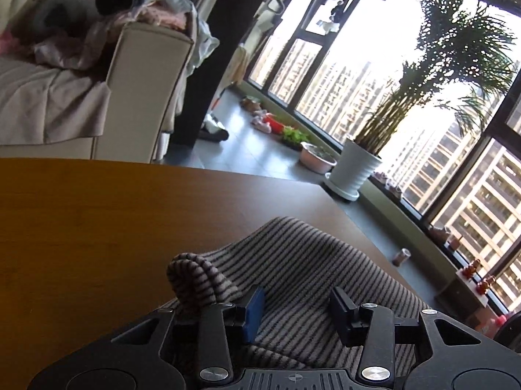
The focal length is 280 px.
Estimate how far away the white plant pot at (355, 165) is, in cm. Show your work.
Actual size ~ 37.8 cm
Edges: (335, 192), (364, 149)
Apparent size = sqrt((364 - 335)**2 + (192 - 149)**2) = 52 px
Distance from the camera = focal length * actual size / apparent size = 280 * 37.8 / 52 = 203.5 cm
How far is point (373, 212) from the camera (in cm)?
208.1
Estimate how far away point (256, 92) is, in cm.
324.4
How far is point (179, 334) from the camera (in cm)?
8.4
